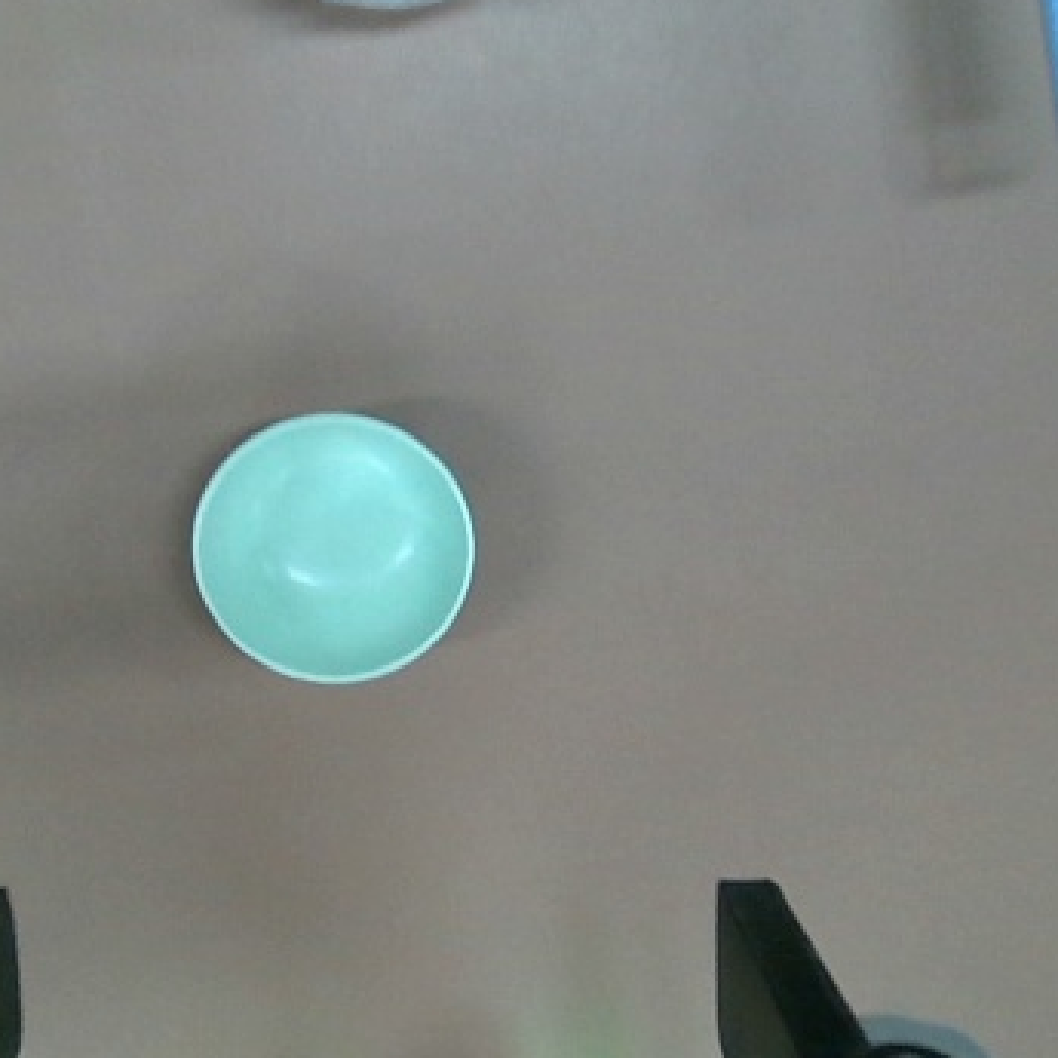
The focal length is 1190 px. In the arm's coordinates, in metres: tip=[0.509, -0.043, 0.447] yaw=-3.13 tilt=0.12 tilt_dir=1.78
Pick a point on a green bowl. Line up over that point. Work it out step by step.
Green bowl: pixel (332, 529)
Spot straight below the gripper: (393, 386)
Gap right in the image ~ -0.033 m
Gap up in the image ~ -0.073 m
Image right, in the arm's axes = (cos(yaw), sin(yaw)) = (cos(-3.13), sin(-3.13)) = (-1.000, -0.012)
Image up, in the arm's axes = (-sin(yaw), cos(yaw)) = (0.012, -1.000)
Move = gap right * image right + gap up * image up = -0.033 * (-1.000, -0.012) + (-0.073) * (0.012, -1.000) = (0.032, 0.073) m
New position = tip + move = (0.509, -0.043) + (0.032, 0.073) = (0.541, 0.030) m
Length of the move = sqrt(0.032**2 + 0.073**2) = 0.080 m
Lined up before moving (within 0.02 m)? 0.080 >= 0.02, so no
